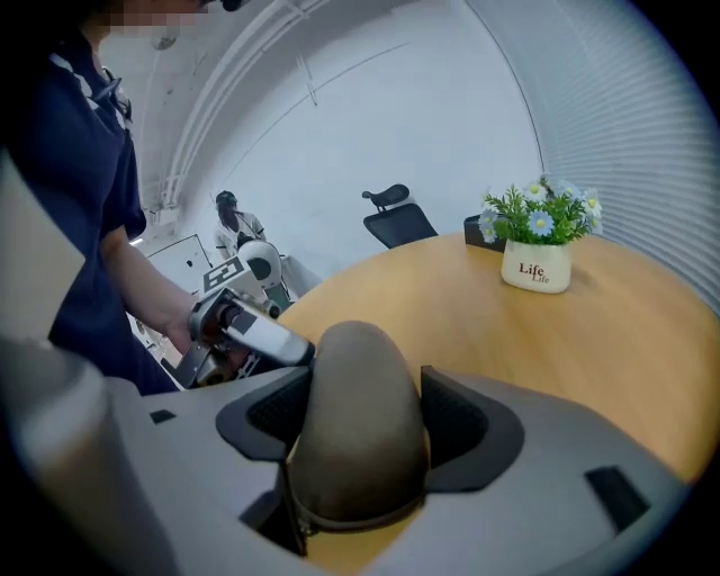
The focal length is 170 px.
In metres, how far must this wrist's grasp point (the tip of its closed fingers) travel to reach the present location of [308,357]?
0.032

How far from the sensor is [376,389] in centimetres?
7.3

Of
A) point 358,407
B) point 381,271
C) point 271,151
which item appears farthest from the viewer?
point 271,151

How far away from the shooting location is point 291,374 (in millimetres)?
74

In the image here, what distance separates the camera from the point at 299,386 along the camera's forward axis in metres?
0.075

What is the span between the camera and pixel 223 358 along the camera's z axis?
13.8 centimetres

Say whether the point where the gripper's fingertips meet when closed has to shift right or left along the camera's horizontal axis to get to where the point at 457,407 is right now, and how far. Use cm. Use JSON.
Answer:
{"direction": "right", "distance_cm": 4.4}

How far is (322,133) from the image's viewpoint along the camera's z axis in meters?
1.167

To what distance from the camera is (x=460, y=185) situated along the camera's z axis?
0.992m

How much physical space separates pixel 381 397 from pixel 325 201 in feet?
5.576

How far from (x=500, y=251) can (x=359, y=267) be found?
446 millimetres

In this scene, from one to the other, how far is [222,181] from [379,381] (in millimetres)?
3269

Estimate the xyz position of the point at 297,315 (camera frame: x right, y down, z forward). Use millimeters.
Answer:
(-172, 75, 416)

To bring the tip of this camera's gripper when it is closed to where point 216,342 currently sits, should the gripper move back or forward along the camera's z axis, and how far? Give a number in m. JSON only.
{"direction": "forward", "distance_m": 0.029}

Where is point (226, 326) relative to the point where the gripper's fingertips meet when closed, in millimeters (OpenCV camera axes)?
(-128, -13, 31)

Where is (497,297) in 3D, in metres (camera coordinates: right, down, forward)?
(0.220, 0.019, 0.239)

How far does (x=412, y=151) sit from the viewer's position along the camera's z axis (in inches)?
39.82

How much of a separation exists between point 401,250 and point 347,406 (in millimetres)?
642

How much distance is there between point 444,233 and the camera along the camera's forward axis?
121.1 centimetres

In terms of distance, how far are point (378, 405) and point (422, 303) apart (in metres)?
0.254

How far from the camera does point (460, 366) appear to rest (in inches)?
6.60

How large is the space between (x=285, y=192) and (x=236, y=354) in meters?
1.948

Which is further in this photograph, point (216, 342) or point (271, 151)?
point (271, 151)

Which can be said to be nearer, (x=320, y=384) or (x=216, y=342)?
(x=320, y=384)

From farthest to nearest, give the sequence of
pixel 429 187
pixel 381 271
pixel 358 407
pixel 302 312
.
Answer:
pixel 429 187 → pixel 381 271 → pixel 302 312 → pixel 358 407

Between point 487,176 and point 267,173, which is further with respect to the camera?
point 267,173

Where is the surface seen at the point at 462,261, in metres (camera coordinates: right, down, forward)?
(0.250, -0.063, 0.395)
